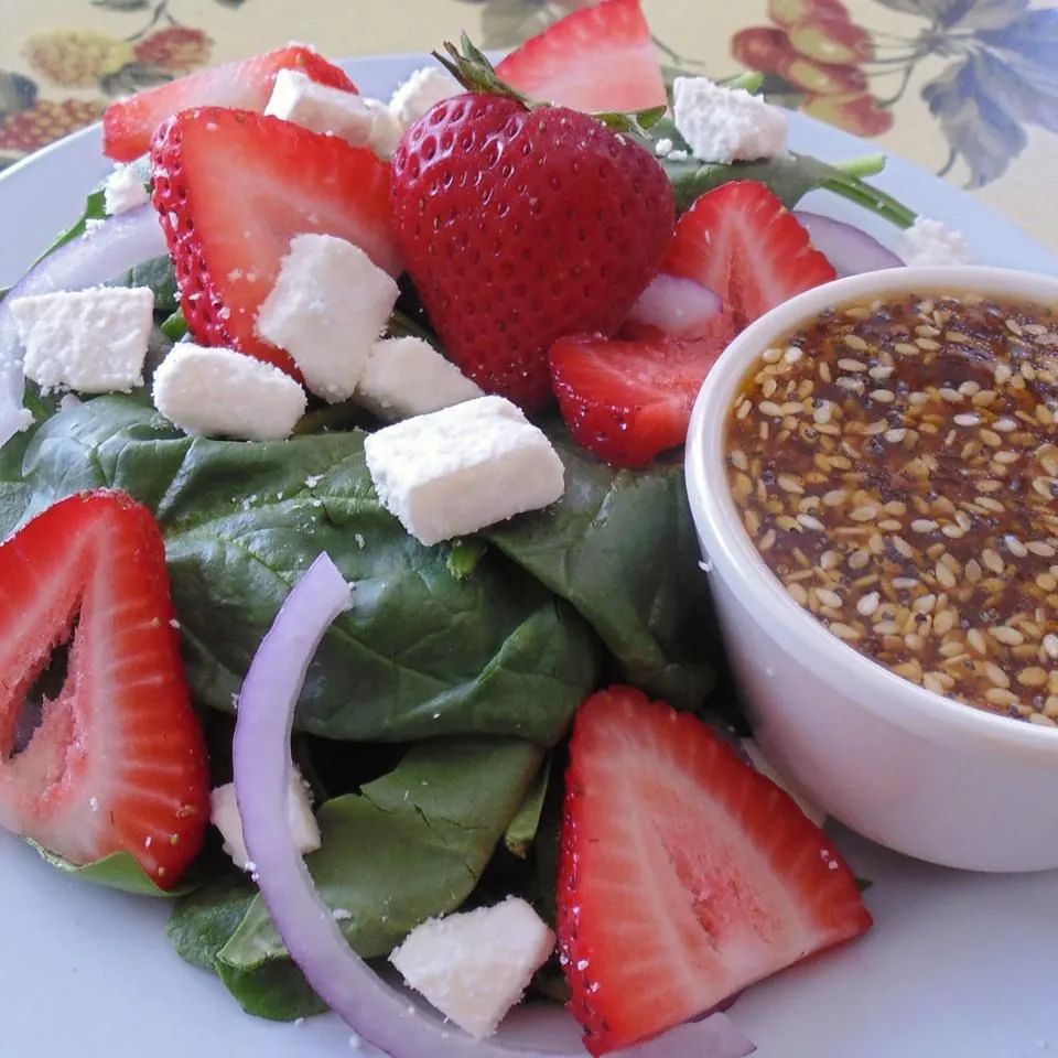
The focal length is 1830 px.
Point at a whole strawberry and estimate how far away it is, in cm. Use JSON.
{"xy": [525, 233], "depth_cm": 19.9}
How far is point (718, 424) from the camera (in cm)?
19.1
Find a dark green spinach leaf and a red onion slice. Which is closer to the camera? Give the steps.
Dark green spinach leaf: pixel (278, 533), depth ~ 19.2 cm
Red onion slice: pixel (846, 245), depth ~ 24.3 cm
Comparison: 19.2 < 24.3
Closer: dark green spinach leaf
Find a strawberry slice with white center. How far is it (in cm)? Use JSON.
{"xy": [259, 213], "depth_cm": 21.0}
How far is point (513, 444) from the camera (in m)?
0.188
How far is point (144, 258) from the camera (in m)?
0.228
